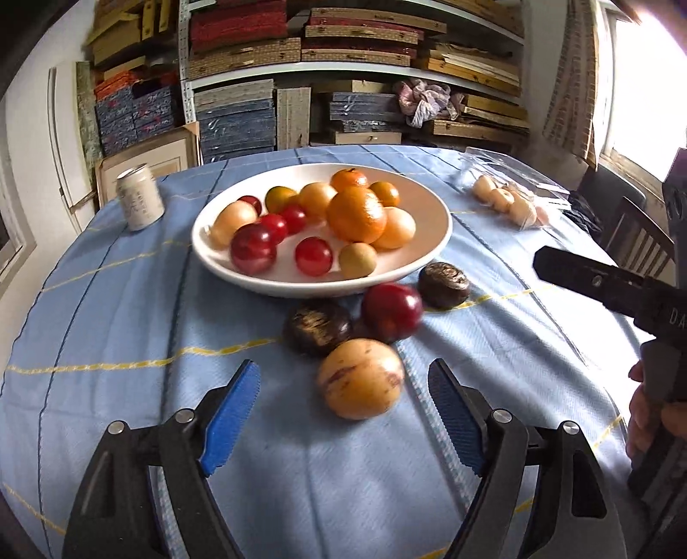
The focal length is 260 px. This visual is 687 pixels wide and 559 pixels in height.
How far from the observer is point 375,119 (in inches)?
43.86

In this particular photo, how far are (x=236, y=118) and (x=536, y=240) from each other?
129.7cm

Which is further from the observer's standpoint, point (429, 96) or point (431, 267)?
point (429, 96)

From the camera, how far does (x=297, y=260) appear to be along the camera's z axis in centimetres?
19.5

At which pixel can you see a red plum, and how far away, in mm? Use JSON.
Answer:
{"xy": [392, 312], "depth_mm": 153}

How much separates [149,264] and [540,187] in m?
0.49

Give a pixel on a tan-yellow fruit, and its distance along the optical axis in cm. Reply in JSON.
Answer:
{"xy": [360, 379], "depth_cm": 11.9}

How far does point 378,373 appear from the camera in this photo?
122mm

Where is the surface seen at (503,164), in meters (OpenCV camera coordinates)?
(0.228, -0.183, 0.296)

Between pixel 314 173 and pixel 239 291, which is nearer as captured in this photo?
pixel 239 291

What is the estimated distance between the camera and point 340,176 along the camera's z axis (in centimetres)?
28.4

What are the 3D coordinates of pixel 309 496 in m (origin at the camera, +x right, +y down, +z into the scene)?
(-0.017, 0.100, 0.101)

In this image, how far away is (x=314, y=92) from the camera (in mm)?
1072

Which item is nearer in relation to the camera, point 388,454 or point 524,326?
point 388,454

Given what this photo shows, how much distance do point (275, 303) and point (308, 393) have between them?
77 millimetres

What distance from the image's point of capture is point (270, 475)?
108 millimetres

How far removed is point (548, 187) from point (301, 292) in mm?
354

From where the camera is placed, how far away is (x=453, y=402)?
0.08 m

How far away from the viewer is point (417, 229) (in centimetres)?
25.3

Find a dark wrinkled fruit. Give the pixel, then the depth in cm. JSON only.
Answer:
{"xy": [317, 328], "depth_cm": 15.3}
